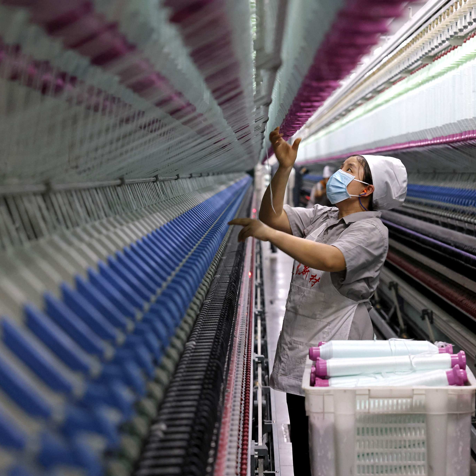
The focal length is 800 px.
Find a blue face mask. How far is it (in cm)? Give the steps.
Position in the image: (340, 186)
Edges: (328, 199), (351, 174)
Size in pixels = √((351 - 328)² + (199 - 174)²) = 34 px
True size ≈ 12.8 cm
Distance = focal length · true size / size in pixels = 800 · 12.8 / 34 = 301.2 cm
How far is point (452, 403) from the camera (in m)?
2.270
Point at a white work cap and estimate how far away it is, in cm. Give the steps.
Position in the image: (387, 182)
Edges: (382, 156), (392, 208)
Size in pixels = √((392 - 382)² + (208 - 156)²) = 53 px
True size ≈ 19.8 cm
Distance = focal length · true size / size in pixels = 800 · 19.8 / 53 = 298.9 cm
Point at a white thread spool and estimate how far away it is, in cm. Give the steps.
Position in the image: (392, 364)
Edges: (316, 368), (463, 360)
Size in pixels = √((463 - 316)² + (368 - 360)²) = 147 px
True size ≈ 43.8 cm
Distance = focal length · true size / size in pixels = 800 · 43.8 / 147 = 238.4 cm
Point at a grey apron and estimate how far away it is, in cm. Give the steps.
Position in the image: (309, 321)
Edges: (286, 391), (324, 221)
Size in pixels = √((324 - 286)² + (391 - 221)²) = 174 px
True size ≈ 65.3 cm
Distance = focal length · true size / size in pixels = 800 · 65.3 / 174 = 300.2 cm
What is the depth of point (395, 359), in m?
2.372
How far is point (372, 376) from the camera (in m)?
2.377
